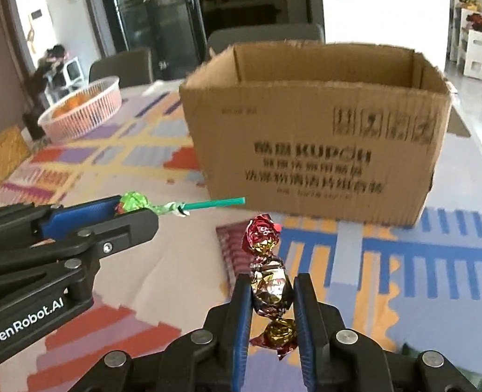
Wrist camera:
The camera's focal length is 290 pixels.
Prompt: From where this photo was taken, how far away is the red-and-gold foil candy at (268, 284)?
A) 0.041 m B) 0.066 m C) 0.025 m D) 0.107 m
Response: D

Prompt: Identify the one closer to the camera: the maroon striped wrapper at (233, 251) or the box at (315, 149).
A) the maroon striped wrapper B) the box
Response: B

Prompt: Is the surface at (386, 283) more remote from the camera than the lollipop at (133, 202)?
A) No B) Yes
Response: B

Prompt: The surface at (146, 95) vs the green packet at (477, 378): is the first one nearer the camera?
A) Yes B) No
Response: B

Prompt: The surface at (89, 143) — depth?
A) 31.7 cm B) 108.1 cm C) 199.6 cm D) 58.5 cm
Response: D

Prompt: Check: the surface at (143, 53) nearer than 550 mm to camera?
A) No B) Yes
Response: A

